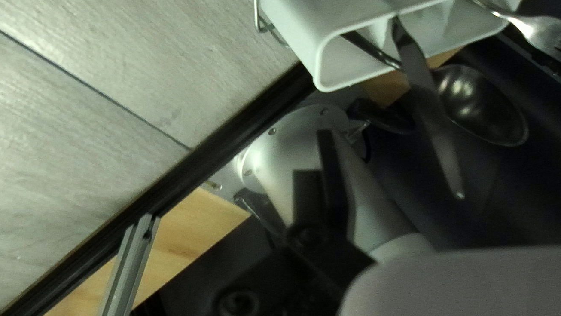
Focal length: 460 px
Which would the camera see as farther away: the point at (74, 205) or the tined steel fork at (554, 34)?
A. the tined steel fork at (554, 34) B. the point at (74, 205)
B

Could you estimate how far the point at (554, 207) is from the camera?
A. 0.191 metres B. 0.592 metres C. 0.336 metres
B

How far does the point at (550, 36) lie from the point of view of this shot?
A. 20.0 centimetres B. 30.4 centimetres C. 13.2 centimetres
B

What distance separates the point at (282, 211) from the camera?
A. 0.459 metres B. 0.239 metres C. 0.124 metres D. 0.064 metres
A

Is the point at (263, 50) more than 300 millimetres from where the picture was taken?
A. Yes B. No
A

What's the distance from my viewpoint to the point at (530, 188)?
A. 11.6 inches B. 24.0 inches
B

